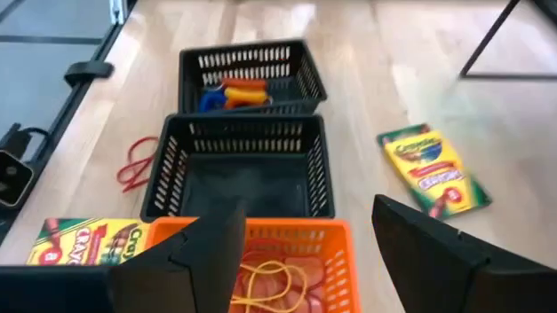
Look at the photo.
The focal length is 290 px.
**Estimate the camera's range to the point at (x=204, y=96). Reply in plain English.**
I'd say 35.1 centimetres.

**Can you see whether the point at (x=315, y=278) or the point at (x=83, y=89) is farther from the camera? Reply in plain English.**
I think the point at (x=83, y=89).

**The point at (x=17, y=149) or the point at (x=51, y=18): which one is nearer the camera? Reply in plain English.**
Going with the point at (x=17, y=149).

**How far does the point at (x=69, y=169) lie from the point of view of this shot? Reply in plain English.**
Around 31.3 centimetres.

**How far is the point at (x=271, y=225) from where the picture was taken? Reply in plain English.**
About 22.1 centimetres from the camera.

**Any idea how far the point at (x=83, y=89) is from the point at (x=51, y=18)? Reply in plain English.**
Straight line: 223.2 centimetres.

